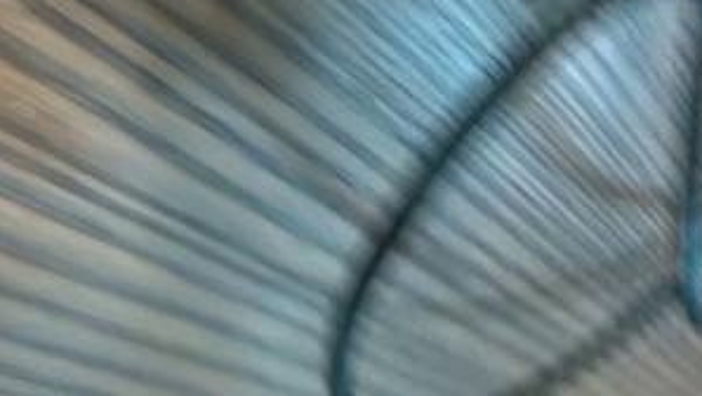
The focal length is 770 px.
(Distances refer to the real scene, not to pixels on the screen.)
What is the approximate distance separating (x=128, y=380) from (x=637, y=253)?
0.105 metres

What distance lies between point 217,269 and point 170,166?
0.024 meters

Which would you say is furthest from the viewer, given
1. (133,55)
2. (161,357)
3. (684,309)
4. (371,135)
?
(684,309)

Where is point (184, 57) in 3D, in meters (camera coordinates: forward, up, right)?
(0.098, 0.018, -0.021)

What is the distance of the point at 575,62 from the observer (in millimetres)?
119

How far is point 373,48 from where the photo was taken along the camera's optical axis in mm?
106

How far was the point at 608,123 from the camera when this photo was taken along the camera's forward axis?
0.131 meters

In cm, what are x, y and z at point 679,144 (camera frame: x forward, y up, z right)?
(14.1, 1.0, 6.0)

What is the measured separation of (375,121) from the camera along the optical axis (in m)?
0.115

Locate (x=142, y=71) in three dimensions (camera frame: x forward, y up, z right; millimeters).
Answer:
(98, 16, -27)

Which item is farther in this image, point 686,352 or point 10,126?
point 686,352

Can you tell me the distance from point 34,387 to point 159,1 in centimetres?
7.7

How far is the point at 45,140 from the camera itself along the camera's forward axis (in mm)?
100

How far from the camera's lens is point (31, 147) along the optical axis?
0.100m

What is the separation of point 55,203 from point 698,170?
0.117 m

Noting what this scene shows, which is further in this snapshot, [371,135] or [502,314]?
[502,314]

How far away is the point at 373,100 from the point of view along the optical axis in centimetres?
11.2

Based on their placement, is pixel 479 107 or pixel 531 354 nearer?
pixel 479 107

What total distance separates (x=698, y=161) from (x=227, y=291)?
0.092 metres

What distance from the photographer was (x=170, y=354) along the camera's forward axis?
138 millimetres

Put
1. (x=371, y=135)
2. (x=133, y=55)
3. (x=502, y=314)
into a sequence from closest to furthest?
(x=133, y=55) < (x=371, y=135) < (x=502, y=314)

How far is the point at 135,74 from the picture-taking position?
97mm
